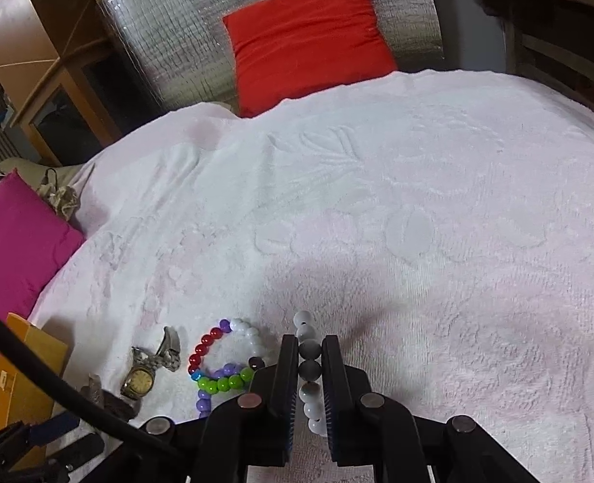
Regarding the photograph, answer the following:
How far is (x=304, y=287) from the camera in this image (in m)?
0.217

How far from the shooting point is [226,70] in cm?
85.3

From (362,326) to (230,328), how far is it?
99mm

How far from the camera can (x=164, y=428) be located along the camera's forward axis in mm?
64

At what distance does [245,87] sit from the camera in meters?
0.680

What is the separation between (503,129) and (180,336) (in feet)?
1.337

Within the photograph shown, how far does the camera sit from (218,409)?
0.072m

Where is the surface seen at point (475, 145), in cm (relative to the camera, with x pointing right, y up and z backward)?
(19.0, 10.7, -26.7)

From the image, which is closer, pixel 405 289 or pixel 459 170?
pixel 405 289

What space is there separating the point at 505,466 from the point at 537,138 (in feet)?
1.154

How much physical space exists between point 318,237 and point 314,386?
0.485 ft

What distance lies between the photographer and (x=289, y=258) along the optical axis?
241 mm

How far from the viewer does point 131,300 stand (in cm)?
29.4

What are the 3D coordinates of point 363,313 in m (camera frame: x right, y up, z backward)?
(0.043, -0.046, -0.187)

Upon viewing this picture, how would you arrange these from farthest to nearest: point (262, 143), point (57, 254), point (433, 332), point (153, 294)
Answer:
point (57, 254) > point (262, 143) > point (153, 294) > point (433, 332)

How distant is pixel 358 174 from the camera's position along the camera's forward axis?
28.9cm

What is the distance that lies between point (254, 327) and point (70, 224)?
70.8 cm

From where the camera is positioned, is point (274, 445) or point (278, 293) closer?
point (274, 445)

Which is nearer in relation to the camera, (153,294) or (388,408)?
(388,408)

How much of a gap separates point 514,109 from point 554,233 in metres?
0.234

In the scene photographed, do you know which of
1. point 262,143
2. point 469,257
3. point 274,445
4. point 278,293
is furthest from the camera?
point 262,143

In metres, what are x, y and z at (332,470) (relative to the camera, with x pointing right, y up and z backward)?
(0.018, -0.122, -0.124)

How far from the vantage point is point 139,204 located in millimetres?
498
